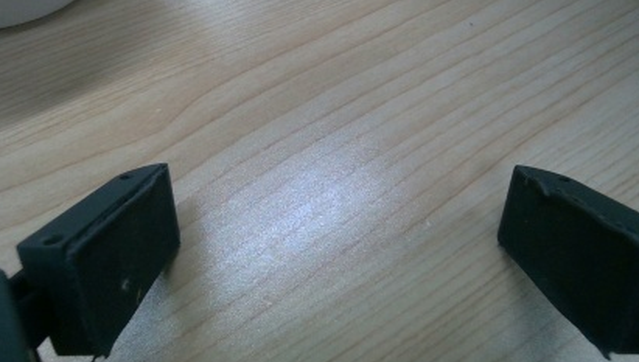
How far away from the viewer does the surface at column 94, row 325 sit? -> Along the camera's viewing axis, the surface at column 94, row 325 is 6 cm out.
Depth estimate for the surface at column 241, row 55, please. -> The distance between the lens and the surface at column 241, row 55 is 12 cm.
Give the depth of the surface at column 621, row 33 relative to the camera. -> Judging by eye, the surface at column 621, row 33 is 13 cm from the camera.
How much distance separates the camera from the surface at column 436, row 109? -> From the lens, the surface at column 436, row 109 is about 12 cm away.
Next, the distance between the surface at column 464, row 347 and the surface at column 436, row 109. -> The distance from the surface at column 464, row 347 to the surface at column 436, row 109 is 7 cm.
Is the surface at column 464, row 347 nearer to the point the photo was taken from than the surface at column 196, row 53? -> yes
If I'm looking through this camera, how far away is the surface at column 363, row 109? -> The camera depth at the surface at column 363, row 109 is 12 cm.
